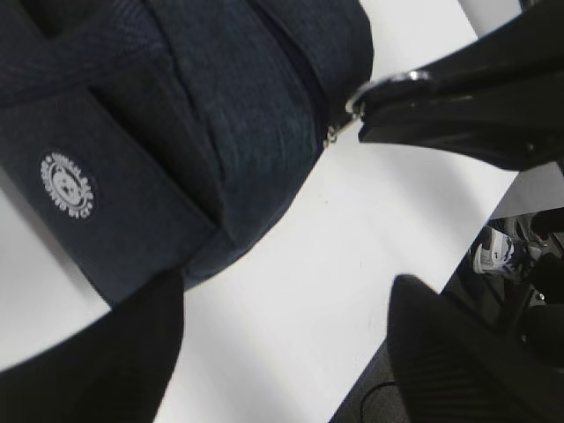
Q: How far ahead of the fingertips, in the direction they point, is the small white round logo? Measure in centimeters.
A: About 8.7 centimetres.
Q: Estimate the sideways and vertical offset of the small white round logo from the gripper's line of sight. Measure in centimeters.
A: About 10.1 centimetres left and 0.5 centimetres up.
